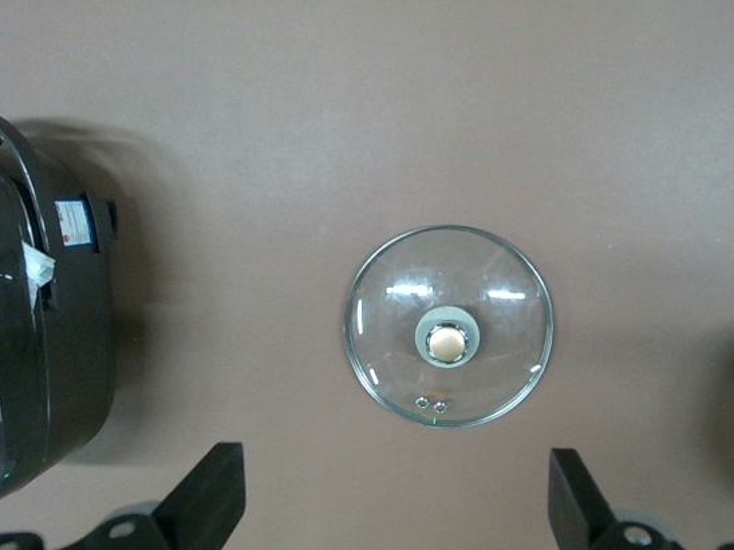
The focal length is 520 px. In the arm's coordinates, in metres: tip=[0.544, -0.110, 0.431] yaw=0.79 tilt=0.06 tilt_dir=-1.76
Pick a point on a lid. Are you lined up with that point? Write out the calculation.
Lid: pixel (448, 308)
Going straight down, the gripper lands at: (439, 289)
Gap right in the image: about 0.011 m
Gap up in the image: about -0.018 m
Image right, in the arm's axes = (cos(yaw), sin(yaw)) = (cos(0.79), sin(0.79)) = (0.704, 0.710)
Image up, in the arm's axes = (-sin(yaw), cos(yaw)) = (-0.710, 0.704)
Move = gap right * image right + gap up * image up = 0.011 * (0.704, 0.710) + (-0.018) * (-0.710, 0.704) = (0.021, -0.005) m
New position = tip + move = (0.544, -0.110) + (0.021, -0.005) = (0.565, -0.115) m
Distance to move = sqrt(0.021^2 + (-0.005)^2) = 0.022 m
Lined up (within 0.02 m)? 0.022 >= 0.02, so no
